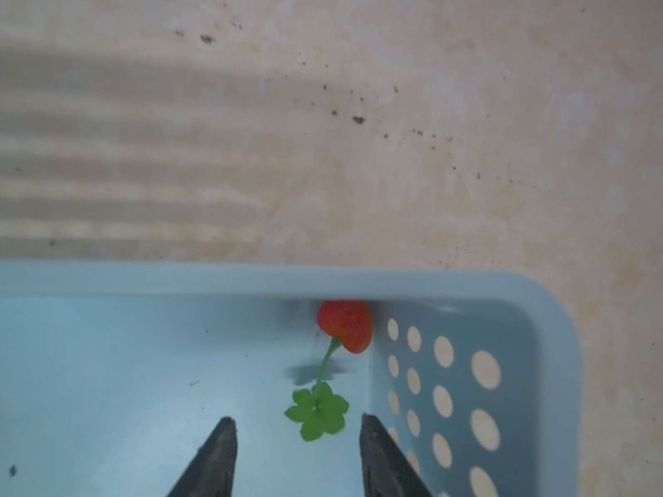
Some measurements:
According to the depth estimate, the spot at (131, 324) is 110 mm from the camera.
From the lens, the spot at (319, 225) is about 134 mm away.
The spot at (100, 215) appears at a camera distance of 111 mm.
